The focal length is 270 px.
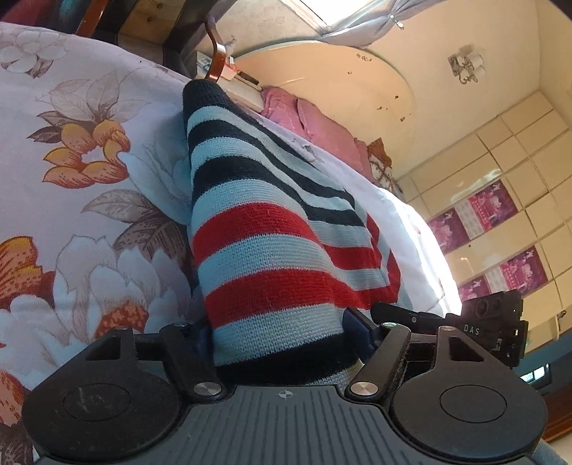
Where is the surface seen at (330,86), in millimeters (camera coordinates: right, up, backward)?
(282, 1023, -1460)

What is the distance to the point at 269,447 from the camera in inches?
1.93

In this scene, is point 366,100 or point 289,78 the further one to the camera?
point 366,100

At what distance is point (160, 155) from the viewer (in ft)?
0.525

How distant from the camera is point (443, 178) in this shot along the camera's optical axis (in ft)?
7.908

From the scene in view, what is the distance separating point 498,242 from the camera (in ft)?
6.700

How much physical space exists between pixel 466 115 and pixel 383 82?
3.818 ft

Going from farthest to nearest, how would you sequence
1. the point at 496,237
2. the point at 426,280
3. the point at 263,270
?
1. the point at 496,237
2. the point at 426,280
3. the point at 263,270

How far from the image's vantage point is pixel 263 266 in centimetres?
11.1

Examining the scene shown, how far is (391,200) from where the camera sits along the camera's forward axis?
24.15 inches

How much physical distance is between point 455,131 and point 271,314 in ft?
9.516

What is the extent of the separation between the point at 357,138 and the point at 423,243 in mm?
1566

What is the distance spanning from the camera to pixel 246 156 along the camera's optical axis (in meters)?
0.143

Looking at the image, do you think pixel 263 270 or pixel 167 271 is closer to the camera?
pixel 263 270

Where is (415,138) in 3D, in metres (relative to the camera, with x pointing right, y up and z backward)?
(1.192, 1.005, -2.120)

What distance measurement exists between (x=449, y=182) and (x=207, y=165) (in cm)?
291.7

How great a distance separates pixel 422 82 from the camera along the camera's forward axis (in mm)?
1514

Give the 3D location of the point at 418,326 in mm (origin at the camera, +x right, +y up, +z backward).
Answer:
(116, -68, -206)

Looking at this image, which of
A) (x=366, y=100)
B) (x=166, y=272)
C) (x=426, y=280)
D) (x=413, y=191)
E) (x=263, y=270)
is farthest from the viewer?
(x=413, y=191)

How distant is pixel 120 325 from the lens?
0.339ft

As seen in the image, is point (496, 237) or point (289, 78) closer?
point (289, 78)

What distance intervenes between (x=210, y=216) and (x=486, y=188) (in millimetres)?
2932

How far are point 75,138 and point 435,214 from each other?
293.0 centimetres
